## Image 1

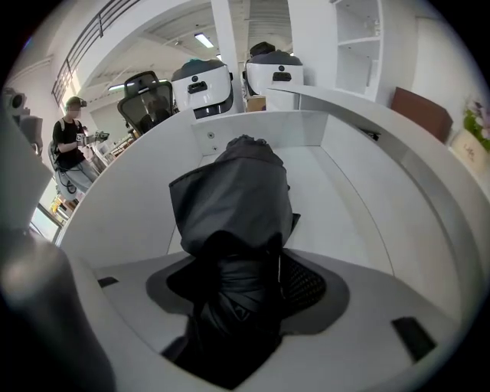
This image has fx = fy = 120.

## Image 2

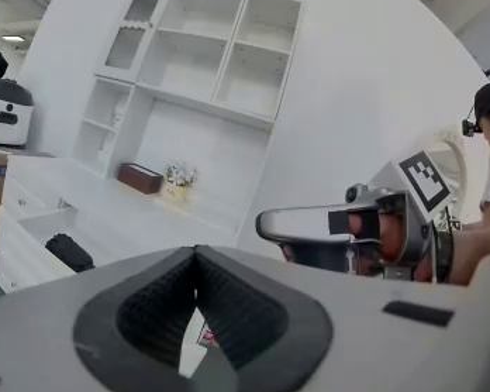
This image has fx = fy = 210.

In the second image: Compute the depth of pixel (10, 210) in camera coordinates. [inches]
22.7

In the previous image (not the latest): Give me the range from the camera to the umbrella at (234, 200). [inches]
3.3

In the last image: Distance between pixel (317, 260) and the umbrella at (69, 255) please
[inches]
21.8

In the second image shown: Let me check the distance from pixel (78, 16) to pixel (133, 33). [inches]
38.4

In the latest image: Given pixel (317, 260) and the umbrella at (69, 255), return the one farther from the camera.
umbrella at (69, 255)

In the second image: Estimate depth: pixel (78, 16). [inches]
38.0

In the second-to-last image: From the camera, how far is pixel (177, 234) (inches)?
5.7

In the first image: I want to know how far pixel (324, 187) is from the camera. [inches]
6.4

